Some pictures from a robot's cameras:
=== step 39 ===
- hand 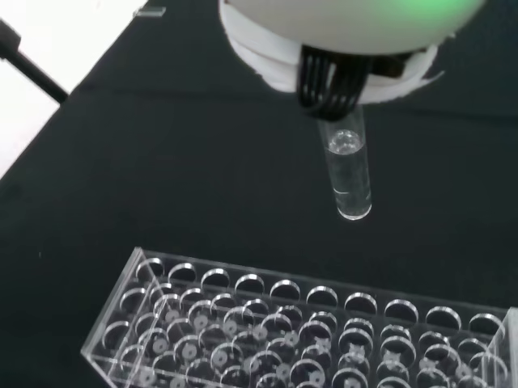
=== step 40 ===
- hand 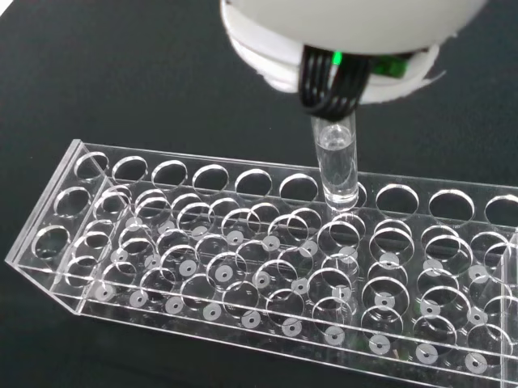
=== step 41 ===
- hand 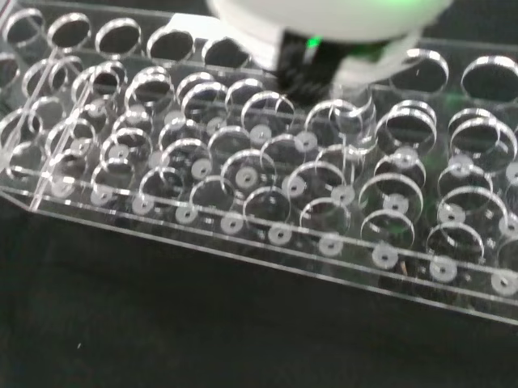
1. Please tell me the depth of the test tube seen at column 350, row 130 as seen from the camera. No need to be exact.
23 cm
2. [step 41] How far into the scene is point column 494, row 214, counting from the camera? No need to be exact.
21 cm
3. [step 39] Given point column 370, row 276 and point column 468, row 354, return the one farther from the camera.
Point column 370, row 276
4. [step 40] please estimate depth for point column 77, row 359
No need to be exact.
28 cm
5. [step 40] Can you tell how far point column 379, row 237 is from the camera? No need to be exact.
28 cm
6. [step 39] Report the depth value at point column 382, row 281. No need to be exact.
39 cm
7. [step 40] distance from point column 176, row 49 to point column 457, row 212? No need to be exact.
26 cm
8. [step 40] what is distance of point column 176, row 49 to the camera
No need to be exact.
42 cm
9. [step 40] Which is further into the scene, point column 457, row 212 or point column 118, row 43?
Point column 118, row 43
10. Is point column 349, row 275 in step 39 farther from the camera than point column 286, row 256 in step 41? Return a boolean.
True
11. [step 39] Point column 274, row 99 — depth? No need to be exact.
55 cm
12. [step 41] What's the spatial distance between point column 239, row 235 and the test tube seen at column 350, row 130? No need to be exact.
7 cm
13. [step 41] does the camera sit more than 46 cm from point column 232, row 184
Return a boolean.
False
